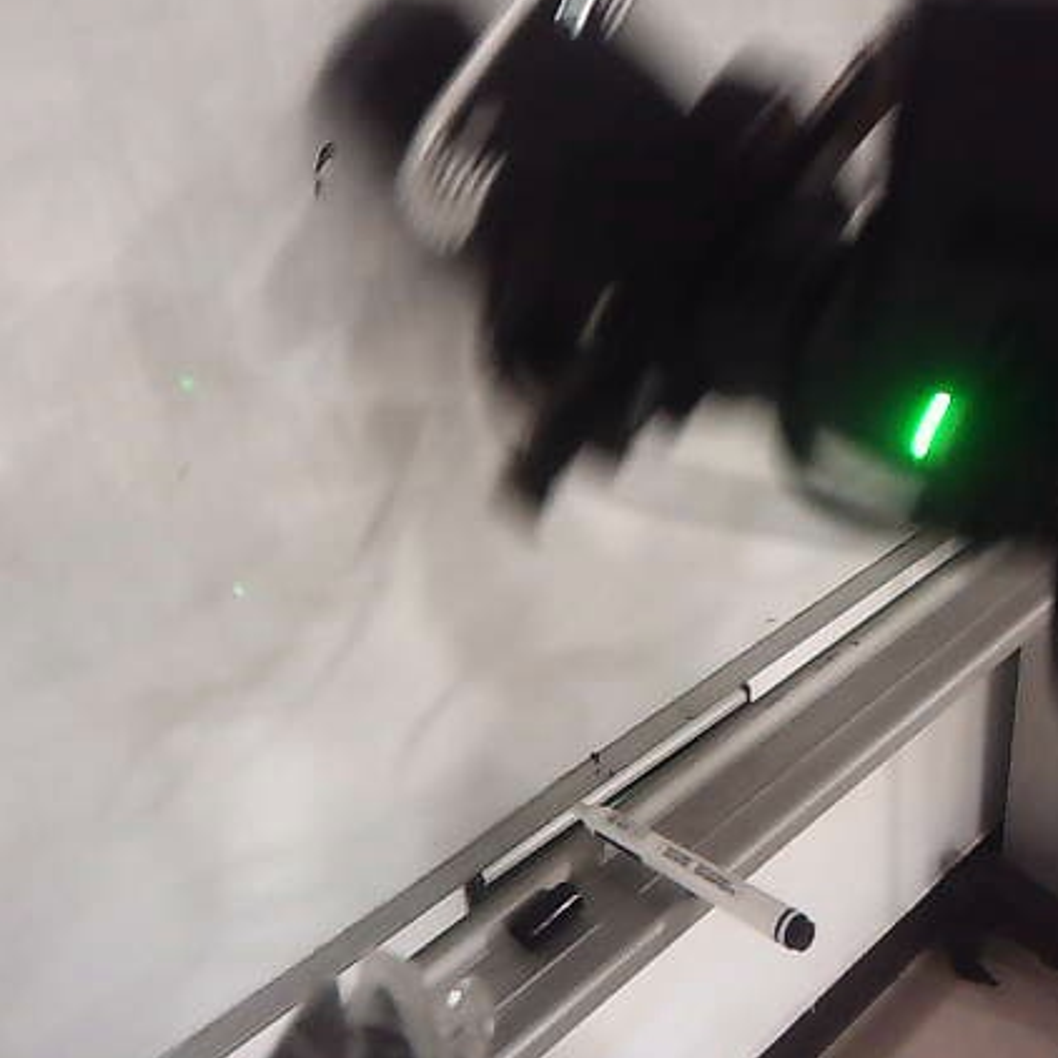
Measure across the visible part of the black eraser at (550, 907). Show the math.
Physical span ≈ 3.5 cm
Opposite edges: (517, 941), (572, 886)
Apparent span = √((572 − 517)² + (941 − 886)²) = 78 px
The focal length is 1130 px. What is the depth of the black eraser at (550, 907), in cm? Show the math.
Distance = focal length × physical span / apparent span = 1130 × 3.5 / 78 = 50.7 cm
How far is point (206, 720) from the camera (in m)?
0.382
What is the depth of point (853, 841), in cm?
145.0
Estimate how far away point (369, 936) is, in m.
0.473
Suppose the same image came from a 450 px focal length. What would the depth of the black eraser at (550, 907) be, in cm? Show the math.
Distance = focal length × physical span / apparent span = 450 × 3.5 / 78 = 20.2 cm
